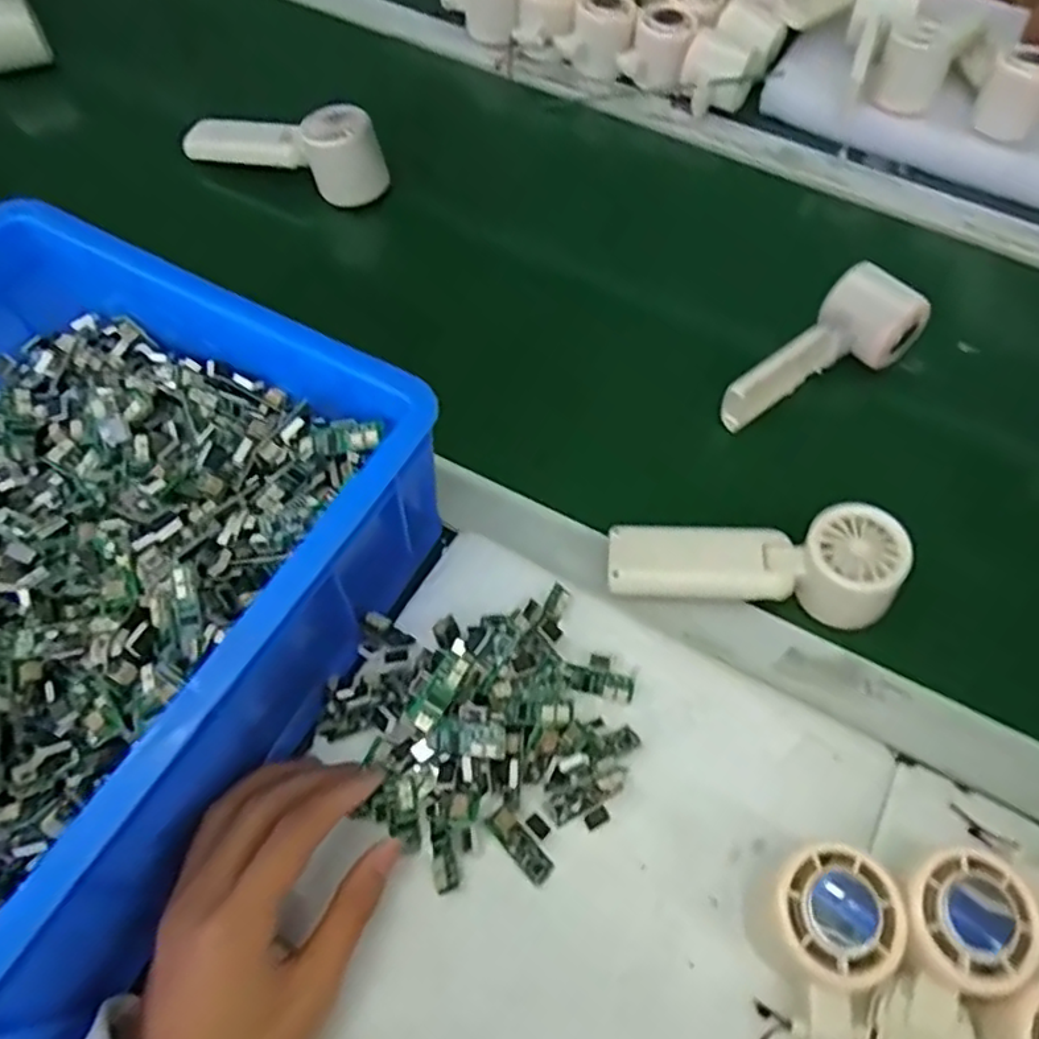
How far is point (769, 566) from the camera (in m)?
0.411
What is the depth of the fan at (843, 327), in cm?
52.0
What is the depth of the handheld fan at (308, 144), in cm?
60.5
